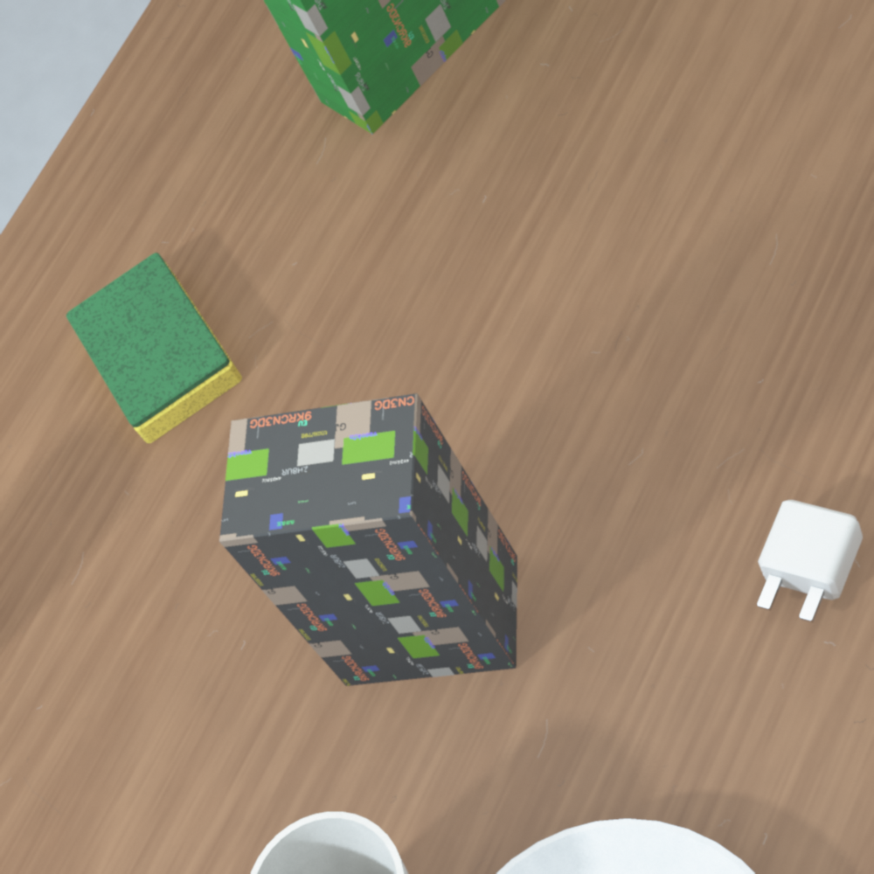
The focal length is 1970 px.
**which is deeper the plug at (808, 554) or the sponge at (153, 348)
Reply in plain English.**
Of the plug at (808, 554) and the sponge at (153, 348), the one sitting further away is the sponge.

**is the box at (371, 540) closer than 400 millimetres to the camera
True or false?**
false

**what is distance of the spot at (627, 551) to the camera
No need to be exact. Reply in plain English.**
The spot at (627, 551) lies at roughly 1024 millimetres from the camera.

**Find the distance between the spot at (409, 593) and the camera. No need to be exact. Reply in plain English.**
The range from the camera to the spot at (409, 593) is 939 millimetres.

**Give the depth of the spot at (109, 358) relative to the camera. No need to be exact. Reply in plain English.**
From the lens, the spot at (109, 358) is about 1170 millimetres away.

**Please report the distance between the lens and the spot at (474, 661). No need to be exact. Reply in plain English.**
The camera sees the spot at (474, 661) at a depth of 1003 millimetres.

**How far is the spot at (272, 623) from where the picture was taken? No need to be exact. Reply in plain English.**
The depth of the spot at (272, 623) is 1070 millimetres.

**Camera-wise, the spot at (390, 543) or the spot at (437, 131), which is closer? Reply in plain English.**
Between the spot at (390, 543) and the spot at (437, 131), the one closer to the camera is the spot at (390, 543).

